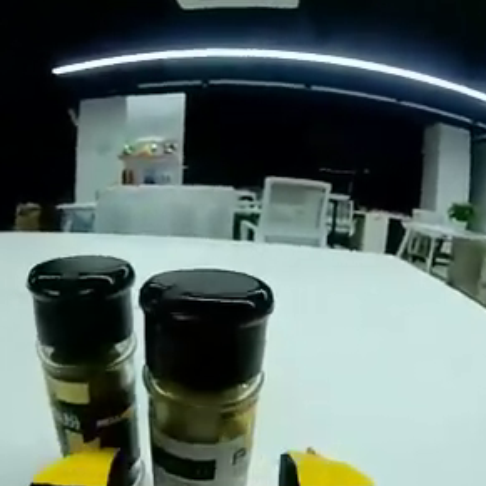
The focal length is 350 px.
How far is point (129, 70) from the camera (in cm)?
407.9
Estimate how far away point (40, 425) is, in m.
0.19
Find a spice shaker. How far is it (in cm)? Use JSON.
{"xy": [206, 316], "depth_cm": 9.4}
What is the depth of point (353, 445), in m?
0.18
